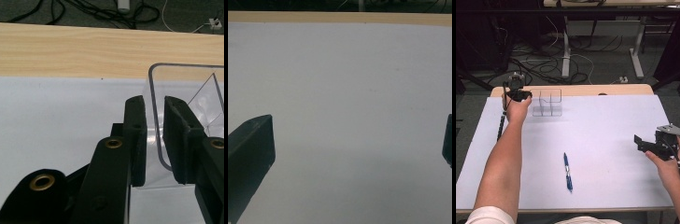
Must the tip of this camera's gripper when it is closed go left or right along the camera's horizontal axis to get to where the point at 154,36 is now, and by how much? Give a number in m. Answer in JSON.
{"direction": "right", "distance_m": 0.036}

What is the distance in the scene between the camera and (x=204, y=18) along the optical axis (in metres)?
1.219

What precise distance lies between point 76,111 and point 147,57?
12.5 centimetres

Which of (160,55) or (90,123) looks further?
(160,55)

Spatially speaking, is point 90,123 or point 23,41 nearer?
point 90,123

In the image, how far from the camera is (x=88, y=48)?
0.274 meters

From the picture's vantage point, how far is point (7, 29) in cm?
28.2

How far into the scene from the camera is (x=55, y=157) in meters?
0.193

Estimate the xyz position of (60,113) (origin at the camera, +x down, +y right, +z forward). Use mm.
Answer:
(1, -51, 212)

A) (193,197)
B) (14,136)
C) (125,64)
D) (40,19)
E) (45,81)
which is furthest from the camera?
(40,19)

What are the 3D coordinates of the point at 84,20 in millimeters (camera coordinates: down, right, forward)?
(-511, -149, 1153)

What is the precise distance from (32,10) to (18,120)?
115.0cm

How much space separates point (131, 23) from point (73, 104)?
1.081m

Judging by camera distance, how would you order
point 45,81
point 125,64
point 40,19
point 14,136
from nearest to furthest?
point 14,136 → point 45,81 → point 125,64 → point 40,19

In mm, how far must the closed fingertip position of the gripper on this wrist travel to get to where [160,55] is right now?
187

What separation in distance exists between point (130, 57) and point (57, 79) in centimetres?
10.0

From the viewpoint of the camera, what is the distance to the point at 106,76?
256mm

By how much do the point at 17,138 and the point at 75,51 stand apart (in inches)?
5.16

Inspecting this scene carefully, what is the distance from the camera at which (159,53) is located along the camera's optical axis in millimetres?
275

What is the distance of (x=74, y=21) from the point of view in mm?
1146

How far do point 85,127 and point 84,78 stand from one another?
0.188 ft

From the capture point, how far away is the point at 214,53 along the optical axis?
0.280 meters

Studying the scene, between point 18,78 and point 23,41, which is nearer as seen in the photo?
point 18,78

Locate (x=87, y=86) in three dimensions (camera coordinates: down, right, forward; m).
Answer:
(-0.028, -0.026, 0.226)

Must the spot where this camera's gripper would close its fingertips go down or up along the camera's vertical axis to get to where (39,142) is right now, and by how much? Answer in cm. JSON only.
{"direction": "down", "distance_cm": 2.6}

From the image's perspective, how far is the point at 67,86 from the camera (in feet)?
0.739

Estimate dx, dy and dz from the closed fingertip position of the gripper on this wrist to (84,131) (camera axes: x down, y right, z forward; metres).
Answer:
(0.018, -0.052, 0.095)
